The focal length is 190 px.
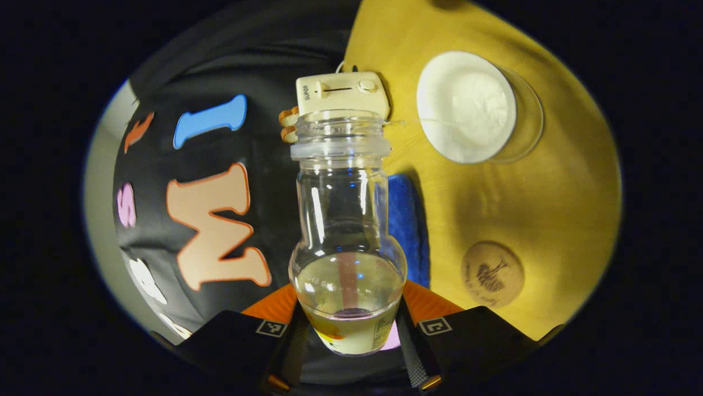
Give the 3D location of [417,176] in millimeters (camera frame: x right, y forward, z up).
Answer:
(116, 302, 43)

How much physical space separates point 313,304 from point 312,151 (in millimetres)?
85

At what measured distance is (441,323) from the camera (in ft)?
0.197

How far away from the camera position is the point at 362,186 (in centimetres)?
7.7

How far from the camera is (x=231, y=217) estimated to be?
437mm

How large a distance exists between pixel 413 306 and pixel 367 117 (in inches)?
4.50

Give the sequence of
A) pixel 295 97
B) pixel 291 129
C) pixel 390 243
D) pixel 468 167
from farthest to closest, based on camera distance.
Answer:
pixel 295 97 > pixel 291 129 > pixel 468 167 > pixel 390 243

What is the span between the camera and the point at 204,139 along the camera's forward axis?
437 mm

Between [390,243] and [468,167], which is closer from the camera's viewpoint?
[390,243]

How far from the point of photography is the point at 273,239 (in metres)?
0.476

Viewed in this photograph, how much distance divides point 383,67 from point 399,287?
43.1cm

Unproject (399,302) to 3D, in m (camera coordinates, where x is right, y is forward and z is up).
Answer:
(0.029, 0.091, -0.072)

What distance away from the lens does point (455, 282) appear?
0.232 metres

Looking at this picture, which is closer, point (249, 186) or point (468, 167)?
point (468, 167)

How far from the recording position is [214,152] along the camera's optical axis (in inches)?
17.57

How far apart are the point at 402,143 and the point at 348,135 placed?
0.294 metres

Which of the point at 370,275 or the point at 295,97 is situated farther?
the point at 295,97

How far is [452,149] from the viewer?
0.161 meters

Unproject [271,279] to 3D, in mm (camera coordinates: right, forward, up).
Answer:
(-241, 458, -276)

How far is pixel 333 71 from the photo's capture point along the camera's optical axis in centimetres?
55.8

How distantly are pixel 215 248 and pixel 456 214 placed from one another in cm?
58.5

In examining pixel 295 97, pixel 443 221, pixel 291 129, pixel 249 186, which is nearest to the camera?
pixel 443 221

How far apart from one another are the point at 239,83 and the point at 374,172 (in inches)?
29.95
